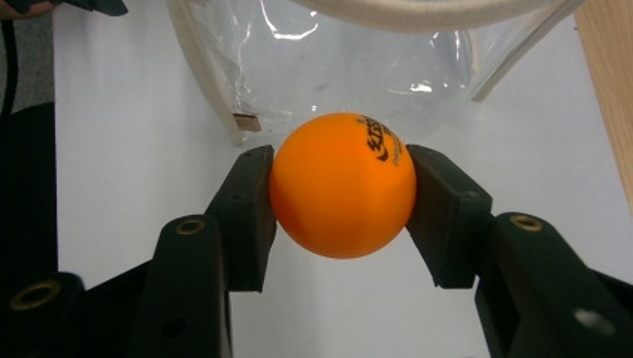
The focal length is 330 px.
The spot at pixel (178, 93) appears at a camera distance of 12 inches.
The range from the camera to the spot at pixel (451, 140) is 11 inches.
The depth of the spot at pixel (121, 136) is 12 inches.
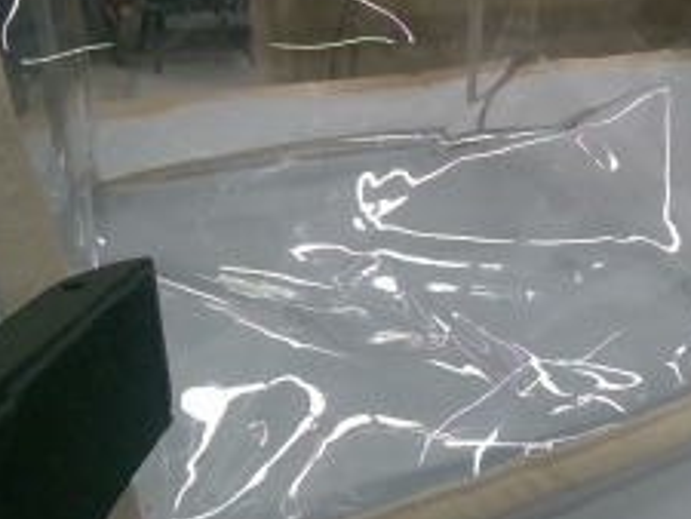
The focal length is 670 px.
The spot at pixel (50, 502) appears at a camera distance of 3 inches.
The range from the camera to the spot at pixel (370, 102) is 17 inches.
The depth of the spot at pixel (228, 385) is 8 inches.
